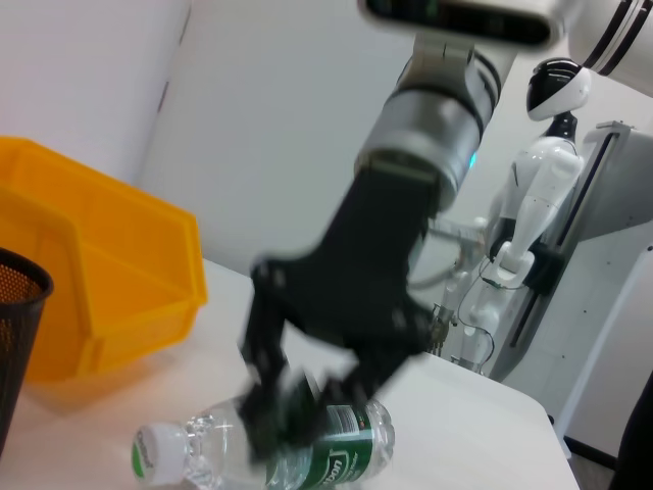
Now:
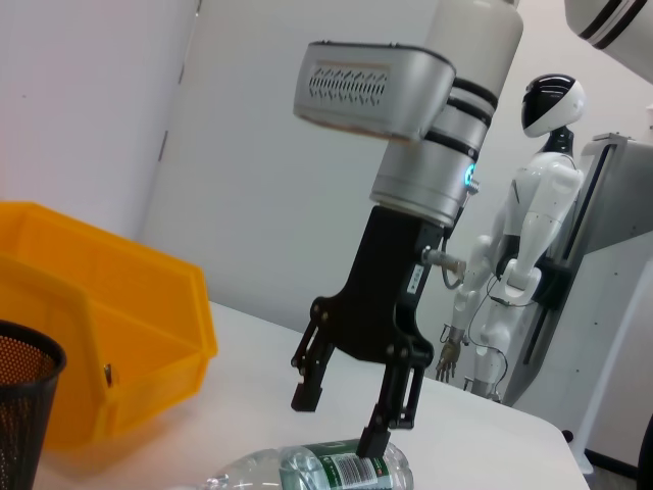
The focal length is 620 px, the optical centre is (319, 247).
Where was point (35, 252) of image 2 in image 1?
[27, 189]
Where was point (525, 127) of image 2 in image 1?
[530, 109]
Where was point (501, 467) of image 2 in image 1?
[482, 434]
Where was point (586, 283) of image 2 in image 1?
[578, 270]
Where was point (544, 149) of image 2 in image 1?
[546, 133]
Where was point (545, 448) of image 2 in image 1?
[527, 421]
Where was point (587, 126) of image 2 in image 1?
[591, 114]
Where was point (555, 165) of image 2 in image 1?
[556, 150]
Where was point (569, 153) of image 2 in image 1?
[571, 139]
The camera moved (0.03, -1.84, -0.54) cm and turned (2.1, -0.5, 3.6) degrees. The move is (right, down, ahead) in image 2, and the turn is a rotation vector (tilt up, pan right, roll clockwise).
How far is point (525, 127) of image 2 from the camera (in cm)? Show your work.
In image 1: (530, 109)
Lens distortion: small
Without the rotation = (530, 109) rotated by (-2.1, 0.5, -3.6) degrees = (526, 119)
Parallax in y = 119 − 127 = -8 px, too small to triangulate
Depth ≈ 203.8 cm
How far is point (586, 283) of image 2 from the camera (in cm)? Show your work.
In image 1: (578, 270)
Lens distortion: small
Without the rotation = (578, 270) rotated by (-2.1, 0.5, -3.6) degrees = (586, 276)
Parallax in y = 276 − 283 = -7 px, too small to triangulate
Depth ≈ 196.7 cm
